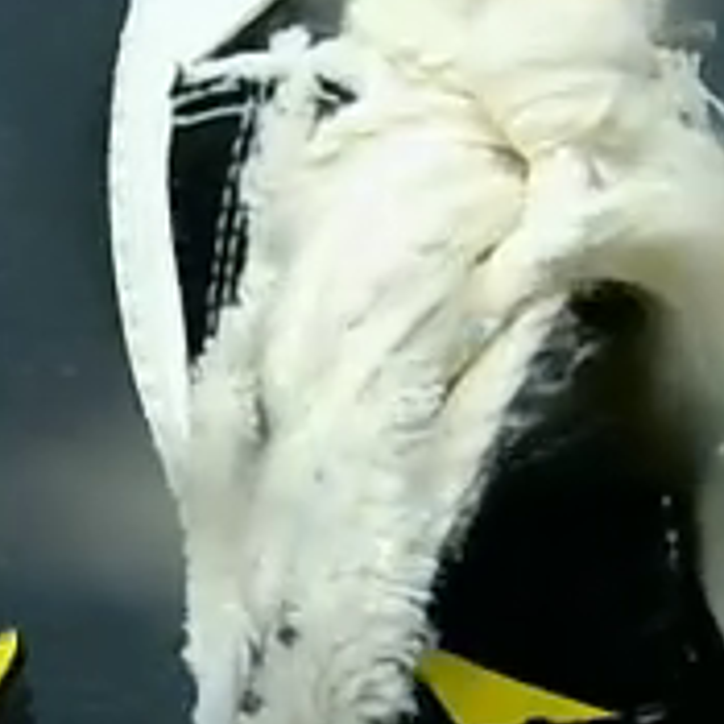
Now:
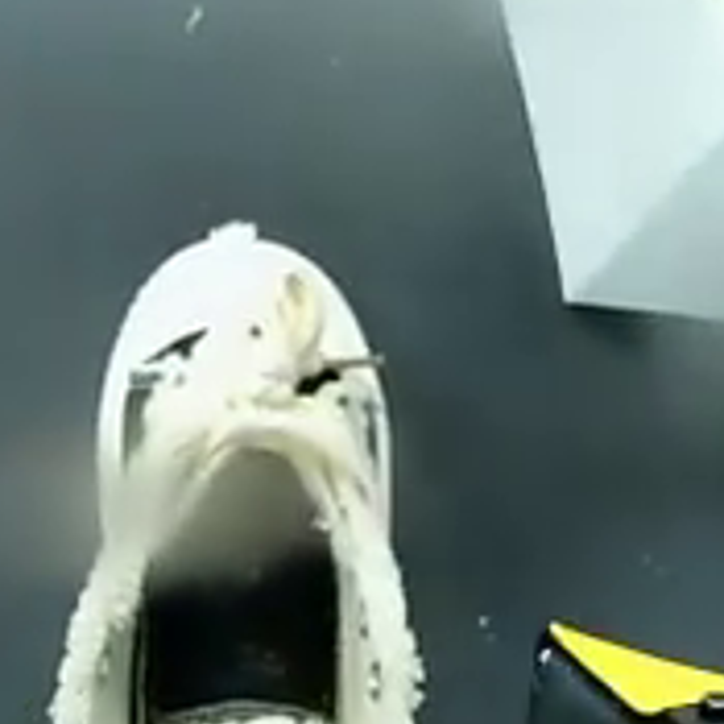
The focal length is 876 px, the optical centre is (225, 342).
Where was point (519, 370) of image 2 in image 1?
out of view
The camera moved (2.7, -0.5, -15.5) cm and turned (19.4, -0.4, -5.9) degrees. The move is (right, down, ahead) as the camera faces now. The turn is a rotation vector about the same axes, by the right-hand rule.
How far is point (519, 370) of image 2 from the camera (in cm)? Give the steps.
Match in image 1: out of view, so can't triangulate
Depth by eye ≈ 34.5 cm
